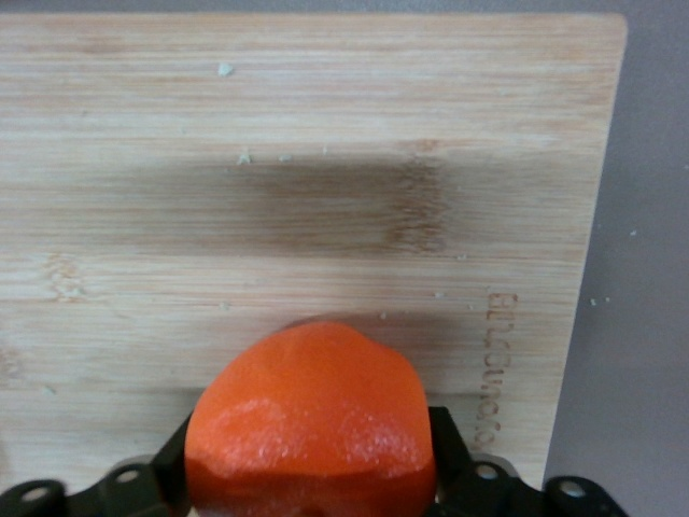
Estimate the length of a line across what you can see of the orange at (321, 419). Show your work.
Real span ≈ 6.5 cm
Edge pixels: (191, 419), (427, 419)
Span in pixels = 427 − 191 = 236 px
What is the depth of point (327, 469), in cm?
10.1
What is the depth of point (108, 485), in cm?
10.4
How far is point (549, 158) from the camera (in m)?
0.13
